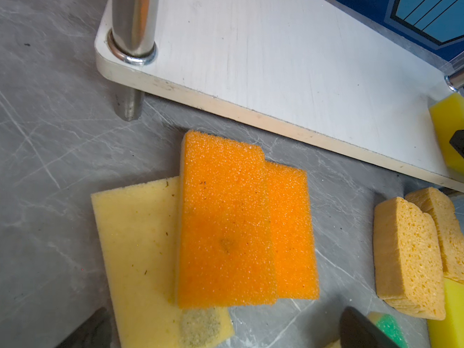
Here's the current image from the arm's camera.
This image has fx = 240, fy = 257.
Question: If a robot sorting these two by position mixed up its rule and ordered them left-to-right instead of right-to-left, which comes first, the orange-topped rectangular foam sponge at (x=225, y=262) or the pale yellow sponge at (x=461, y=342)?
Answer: the orange-topped rectangular foam sponge

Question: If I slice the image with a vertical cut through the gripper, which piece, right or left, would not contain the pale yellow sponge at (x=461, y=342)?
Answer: left

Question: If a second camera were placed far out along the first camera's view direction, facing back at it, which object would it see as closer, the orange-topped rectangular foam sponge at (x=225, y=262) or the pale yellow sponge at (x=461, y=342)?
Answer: the pale yellow sponge

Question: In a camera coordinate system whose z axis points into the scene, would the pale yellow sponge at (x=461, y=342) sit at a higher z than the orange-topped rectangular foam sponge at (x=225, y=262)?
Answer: yes

